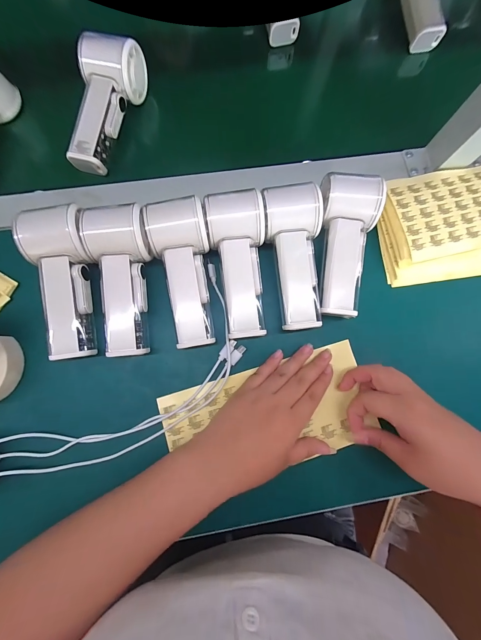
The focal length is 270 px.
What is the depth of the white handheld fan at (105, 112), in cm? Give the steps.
Edge pixels: (117, 35), (102, 176)
True span ≈ 16.3 cm
Apparent span = √((117 - 102)² + (176 - 35)²) = 142 px
Distance from the camera = focal length · true span / apparent span = 270 · 16.3 / 142 = 31.0 cm
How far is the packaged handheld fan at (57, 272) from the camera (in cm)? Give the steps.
Edge pixels: (42, 208), (76, 357)
True span ≈ 15.4 cm
Apparent span = √((76 - 42)² + (357 - 208)²) = 153 px
Distance from the camera = focal length · true span / apparent span = 270 · 15.4 / 153 = 27.2 cm
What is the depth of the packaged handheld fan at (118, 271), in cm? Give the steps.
Edge pixels: (107, 206), (138, 355)
True span ≈ 15.4 cm
Apparent span = √((138 - 107)² + (355 - 206)²) = 152 px
Distance from the camera = focal length · true span / apparent span = 270 · 15.4 / 152 = 27.4 cm
